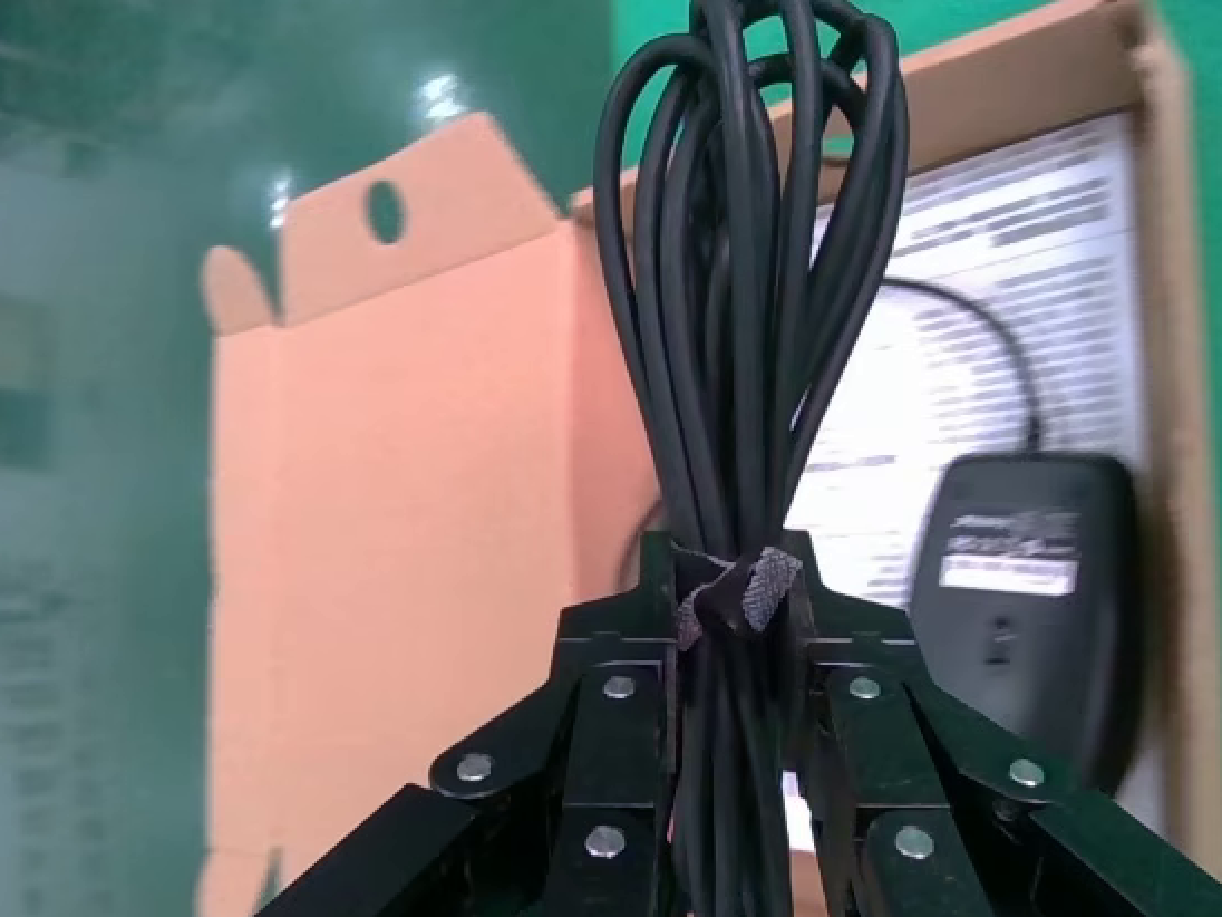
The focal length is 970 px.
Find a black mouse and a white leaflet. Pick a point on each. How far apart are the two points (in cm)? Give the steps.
Black mouse: at (1029, 607), depth: about 22.6 cm
White leaflet: at (1046, 248), depth: about 24.8 cm
Gap across the image: about 9.2 cm
Depth gap = 24.8 - 22.6 = 2.2 cm
Straight-line distance = sqrt(gap across the image^2 + depth gap^2) = sqrt(9.2^2 + 2.2^2) = 9.5 cm
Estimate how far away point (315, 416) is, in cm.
39.0
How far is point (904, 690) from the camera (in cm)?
12.0
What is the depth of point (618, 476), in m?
0.309
